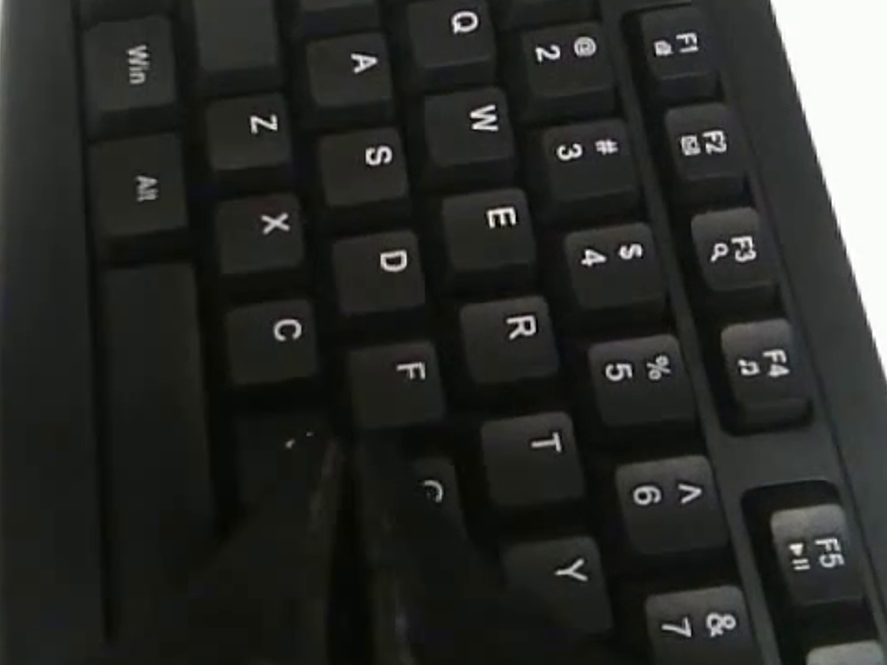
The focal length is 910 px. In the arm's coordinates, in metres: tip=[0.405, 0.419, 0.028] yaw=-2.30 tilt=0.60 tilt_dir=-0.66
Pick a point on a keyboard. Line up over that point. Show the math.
Keyboard: pixel (440, 170)
Going straight down, the gripper lands at: (348, 546)
Error right in the image ≈ 0.016 m
Error up in the image ≈ 0.062 m
Image right, in the arm's axes = (cos(yaw), sin(yaw)) = (cos(-2.30), sin(-2.30)) = (-0.666, -0.746)
Image up, in the arm's axes = (-sin(yaw), cos(yaw)) = (0.746, -0.666)
Move = error right × image right + error up × image up = 0.016 × (-0.666, -0.746) + 0.062 × (0.746, -0.666) = (0.036, -0.053) m
Target = tip + move = (0.405, 0.419) + (0.036, -0.053) = (0.441, 0.366) m
Distance to move = √(0.036² + (-0.053)²) = 0.064 m
Lined up before moving (within 0.02 m)? 0.064 ≥ 0.02, so no
